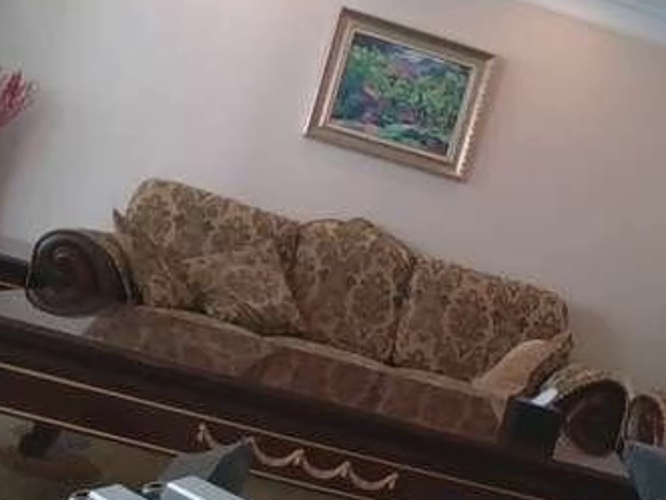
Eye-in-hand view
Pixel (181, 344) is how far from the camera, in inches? 78.2in
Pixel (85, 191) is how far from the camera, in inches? 150.7in
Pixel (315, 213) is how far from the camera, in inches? 151.3in
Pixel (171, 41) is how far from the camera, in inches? 151.4in
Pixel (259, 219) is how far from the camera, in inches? 140.1in
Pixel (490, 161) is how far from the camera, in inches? 151.5in
